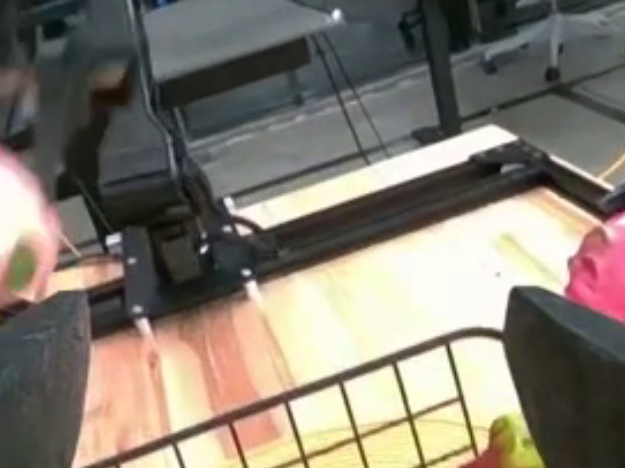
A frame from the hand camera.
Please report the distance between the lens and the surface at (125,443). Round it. It's about 22 inches away.
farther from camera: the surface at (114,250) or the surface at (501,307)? The surface at (114,250) is deeper.
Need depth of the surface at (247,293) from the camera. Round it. Roughly 28 inches.
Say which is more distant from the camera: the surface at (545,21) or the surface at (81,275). The surface at (545,21).
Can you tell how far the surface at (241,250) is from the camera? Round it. It's 29 inches away.
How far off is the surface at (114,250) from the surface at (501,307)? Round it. My estimate is 17 inches.
